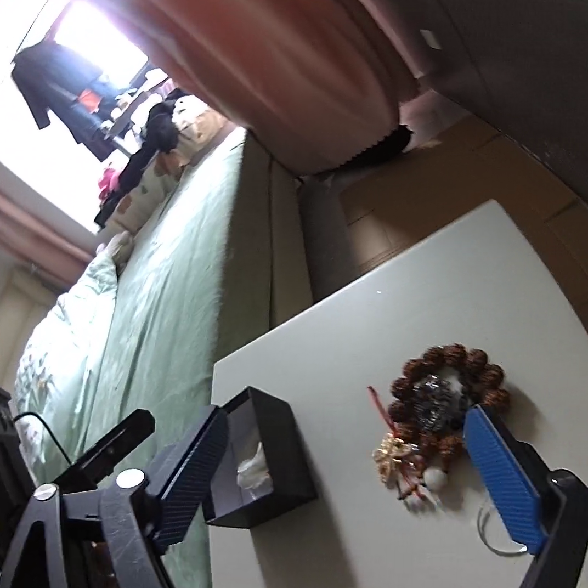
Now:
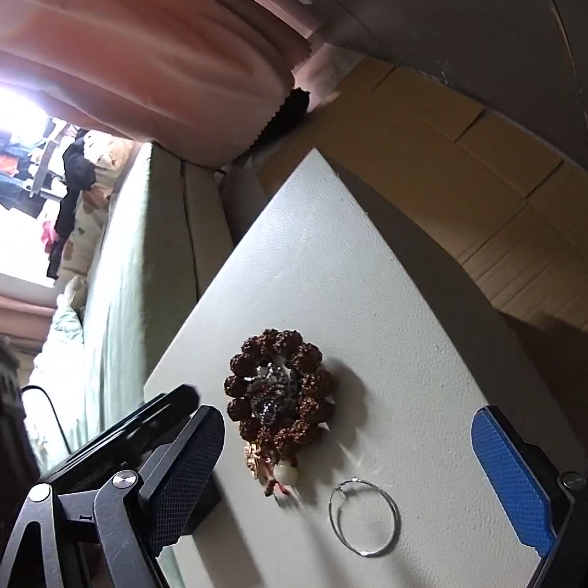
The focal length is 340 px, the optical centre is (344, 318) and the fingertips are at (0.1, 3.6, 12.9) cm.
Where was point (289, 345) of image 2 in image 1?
[481, 362]
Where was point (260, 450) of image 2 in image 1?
[405, 454]
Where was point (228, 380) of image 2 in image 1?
[397, 382]
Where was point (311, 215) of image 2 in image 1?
[490, 258]
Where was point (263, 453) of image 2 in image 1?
[406, 457]
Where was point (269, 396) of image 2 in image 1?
[436, 405]
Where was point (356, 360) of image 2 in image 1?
[530, 387]
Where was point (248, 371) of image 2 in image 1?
[418, 378]
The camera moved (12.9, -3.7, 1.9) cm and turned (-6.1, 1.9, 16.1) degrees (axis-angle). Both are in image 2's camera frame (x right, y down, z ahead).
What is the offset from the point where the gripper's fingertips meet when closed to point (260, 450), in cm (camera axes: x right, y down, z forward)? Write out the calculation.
Same point in image 1: (405, 454)
Lens distortion: too large to triangulate
Depth by eye ≈ 24.6 cm
Right of the camera ≈ -6.6 cm
Down from the camera ≈ 10.3 cm
Offset = (right, down, depth) − fingertips = (-6.6, 10.3, 24.6) − (0.1, 3.6, 12.9) = (-6.7, 6.7, 11.7) cm
Between the fingers? no
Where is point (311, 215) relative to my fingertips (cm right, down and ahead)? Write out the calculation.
Same point in image 1: (490, 258)
Lens distortion: too large to triangulate
Depth by eye ≈ 26.7 cm
Right of the camera ≈ -2.7 cm
Down from the camera ≈ -8.4 cm
Offset = (right, down, depth) − fingertips = (-2.7, -8.4, 26.7) − (0.1, 3.6, 12.9) = (-2.8, -12.0, 13.8) cm
Between the fingers? no
